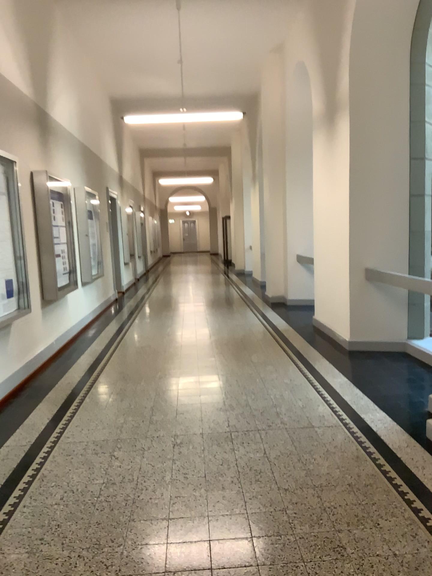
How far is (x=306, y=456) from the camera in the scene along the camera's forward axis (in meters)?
3.02

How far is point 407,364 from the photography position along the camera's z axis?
4.73m

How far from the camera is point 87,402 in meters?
4.14

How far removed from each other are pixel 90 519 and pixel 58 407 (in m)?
1.76

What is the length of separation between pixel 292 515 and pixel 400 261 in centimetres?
310

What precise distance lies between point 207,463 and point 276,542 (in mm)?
838

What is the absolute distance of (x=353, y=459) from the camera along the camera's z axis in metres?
2.96

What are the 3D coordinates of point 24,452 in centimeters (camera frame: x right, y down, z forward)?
(-128, 111, 322)

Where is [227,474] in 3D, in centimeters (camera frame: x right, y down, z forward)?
(6, 111, 284)

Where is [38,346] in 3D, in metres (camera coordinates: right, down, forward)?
(-1.83, 0.62, 4.93)

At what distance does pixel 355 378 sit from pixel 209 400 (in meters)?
1.40

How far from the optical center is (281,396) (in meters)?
4.10

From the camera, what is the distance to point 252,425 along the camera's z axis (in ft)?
11.6

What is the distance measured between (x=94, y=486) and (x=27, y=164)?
325cm

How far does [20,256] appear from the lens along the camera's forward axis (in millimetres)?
4598

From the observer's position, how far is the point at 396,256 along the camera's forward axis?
15.7ft

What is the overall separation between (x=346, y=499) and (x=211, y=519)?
2.36 ft

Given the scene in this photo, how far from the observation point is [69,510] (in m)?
2.53
